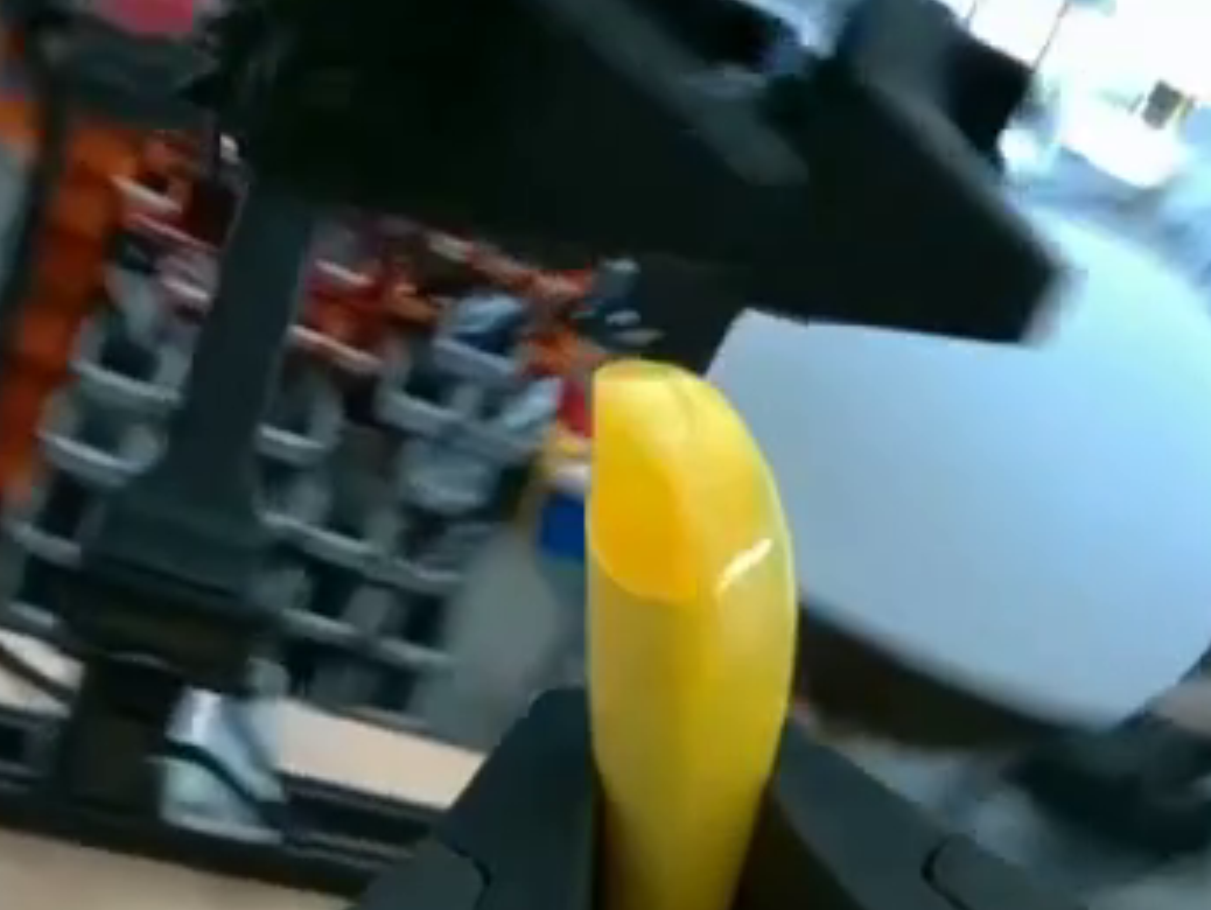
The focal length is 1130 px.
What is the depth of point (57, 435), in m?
2.074
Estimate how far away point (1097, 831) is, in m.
2.787
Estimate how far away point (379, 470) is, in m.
2.138
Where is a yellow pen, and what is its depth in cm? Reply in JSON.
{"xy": [670, 572], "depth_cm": 7.7}
